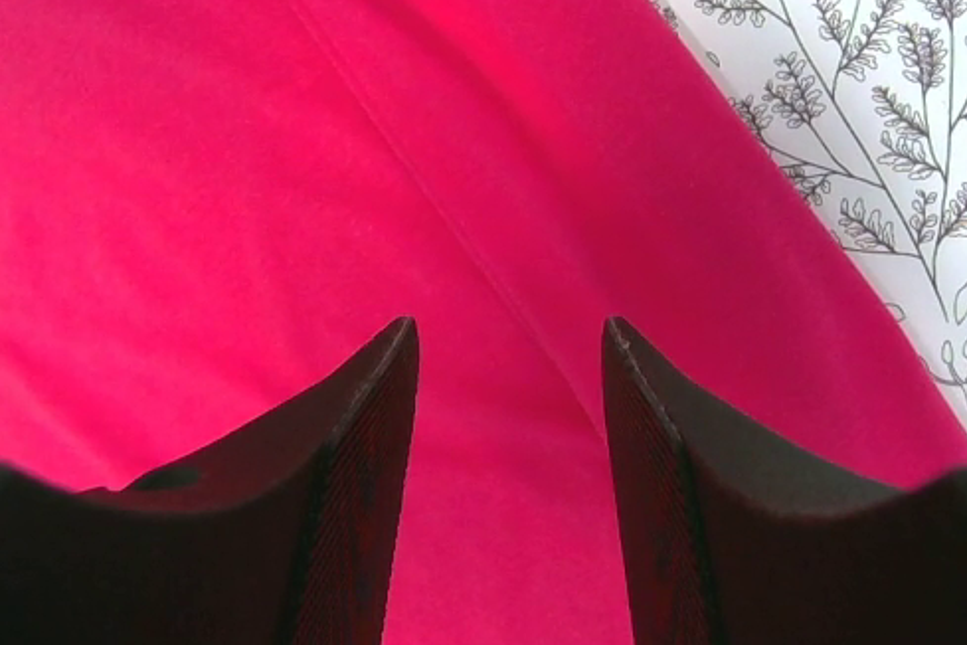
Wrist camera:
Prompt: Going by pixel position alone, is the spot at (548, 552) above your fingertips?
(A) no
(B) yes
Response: A

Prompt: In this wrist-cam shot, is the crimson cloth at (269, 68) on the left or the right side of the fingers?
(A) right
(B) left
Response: B

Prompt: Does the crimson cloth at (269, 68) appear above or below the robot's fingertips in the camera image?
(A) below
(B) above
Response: B

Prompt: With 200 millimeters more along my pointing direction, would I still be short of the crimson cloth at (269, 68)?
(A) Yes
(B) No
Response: B

